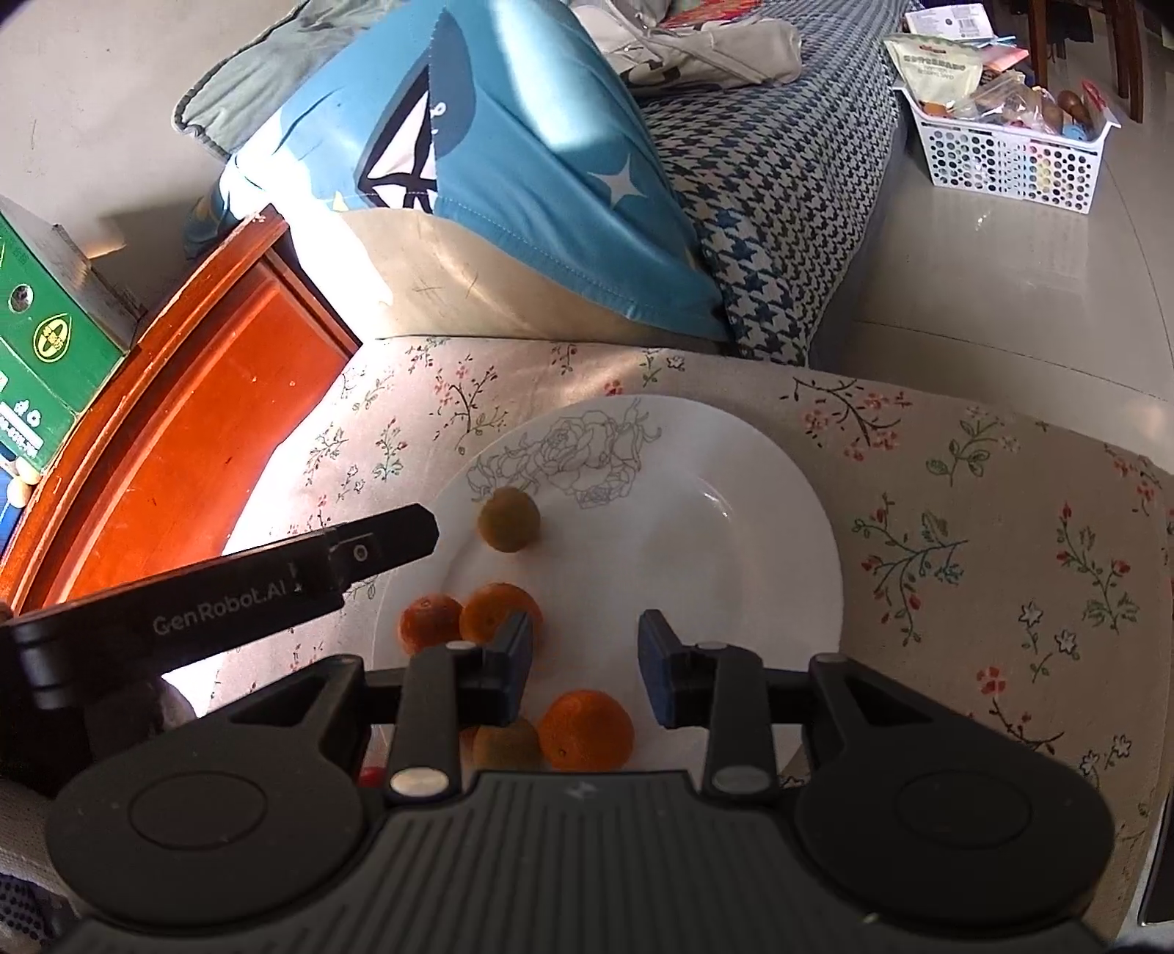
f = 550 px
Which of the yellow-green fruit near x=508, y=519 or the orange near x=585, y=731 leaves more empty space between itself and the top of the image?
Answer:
The orange
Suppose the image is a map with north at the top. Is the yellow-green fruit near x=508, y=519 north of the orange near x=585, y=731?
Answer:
Yes
